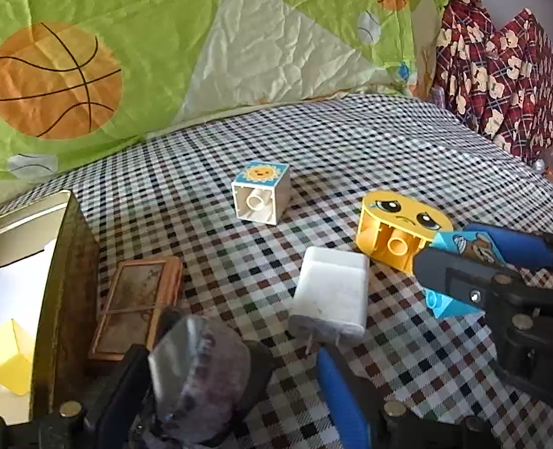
Along the optical axis, the white sun block near (262,189) is offset behind the dark purple crystal rock near (198,393) by 13 centimetres.
From the viewpoint of this photo, the white charger plug near (332,296) is 14 centimetres away.
The yellow cube near (9,359) has a depth from the camera of 9 centimetres.
The brown framed box near (140,306) lies at roughly 14 centimetres from the camera.
The image puts the gold tin near (67,281) at a depth of 13 centimetres.
Comparing point (372,350) and point (246,87), the smaller distance from the camera belongs to point (372,350).
The straight-line distance between the white sun block near (262,189) and the white charger plug near (332,296) is 9 centimetres.
